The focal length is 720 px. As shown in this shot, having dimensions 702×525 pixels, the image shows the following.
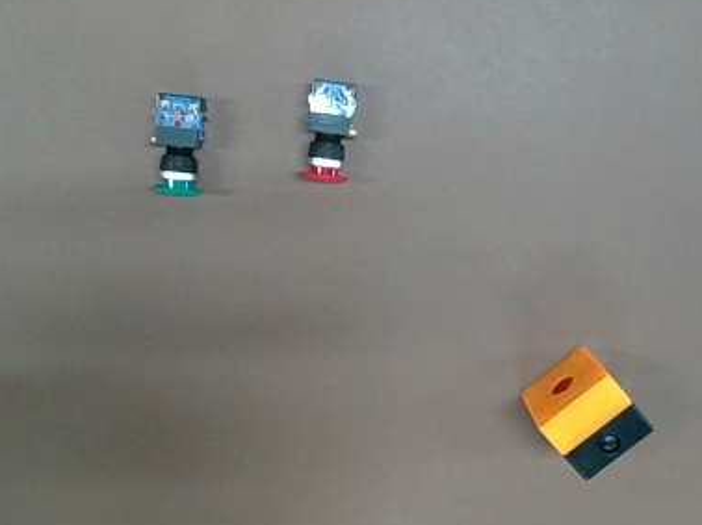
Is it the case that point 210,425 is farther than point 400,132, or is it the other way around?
point 210,425

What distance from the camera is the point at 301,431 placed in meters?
0.654

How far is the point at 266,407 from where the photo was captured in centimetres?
65.0

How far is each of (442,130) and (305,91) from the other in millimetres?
116

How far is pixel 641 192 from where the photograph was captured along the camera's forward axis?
599mm

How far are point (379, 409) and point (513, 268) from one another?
175 millimetres

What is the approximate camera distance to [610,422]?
1.852 ft

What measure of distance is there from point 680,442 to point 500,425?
171 mm

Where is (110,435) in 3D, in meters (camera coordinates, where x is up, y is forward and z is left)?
(-0.159, 0.659, 0.220)

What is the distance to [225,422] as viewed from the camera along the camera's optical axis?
0.654 metres

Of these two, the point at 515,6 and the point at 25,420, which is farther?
the point at 25,420

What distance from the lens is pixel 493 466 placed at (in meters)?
0.657

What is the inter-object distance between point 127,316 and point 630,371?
45.0 centimetres

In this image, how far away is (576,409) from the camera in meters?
0.564

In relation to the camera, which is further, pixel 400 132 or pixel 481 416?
pixel 481 416

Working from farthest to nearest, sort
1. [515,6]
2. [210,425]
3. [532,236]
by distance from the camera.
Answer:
[210,425] → [532,236] → [515,6]

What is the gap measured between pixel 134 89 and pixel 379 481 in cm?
40.4

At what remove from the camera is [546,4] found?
570 mm

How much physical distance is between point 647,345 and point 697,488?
15.8 cm

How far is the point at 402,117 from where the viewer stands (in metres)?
0.592

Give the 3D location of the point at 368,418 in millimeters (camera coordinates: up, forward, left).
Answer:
(-143, 650, -16)

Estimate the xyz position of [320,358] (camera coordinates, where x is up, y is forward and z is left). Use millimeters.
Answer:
(-86, 639, 27)

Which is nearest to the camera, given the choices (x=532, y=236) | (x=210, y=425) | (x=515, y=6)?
(x=515, y=6)
